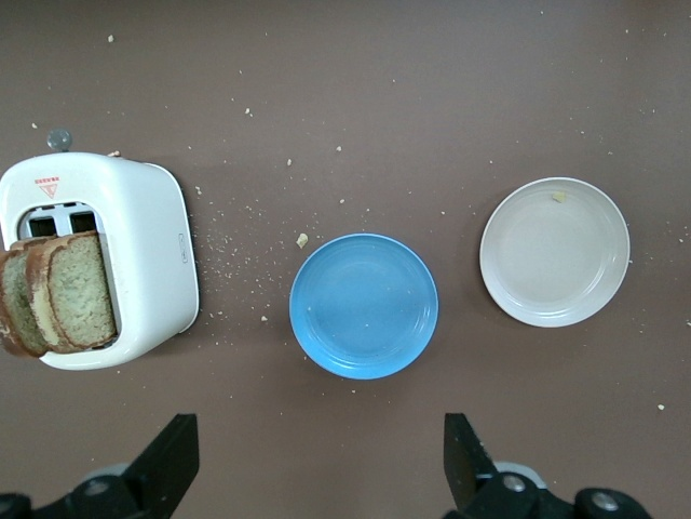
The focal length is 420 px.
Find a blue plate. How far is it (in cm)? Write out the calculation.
Position in the image: (363, 294)
Edges: (311, 358), (415, 254)
Apparent span = √((415 - 311)² + (358 - 254)²) = 147 px
True span ≈ 19.7 cm
Depth = focal length × true span / apparent span = 420 × 19.7 / 147 = 56.3 cm
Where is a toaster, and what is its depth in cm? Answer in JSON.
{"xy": [58, 194], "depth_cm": 40.6}
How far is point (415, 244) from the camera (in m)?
0.568
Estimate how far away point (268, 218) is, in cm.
56.7
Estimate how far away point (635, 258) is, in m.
0.563
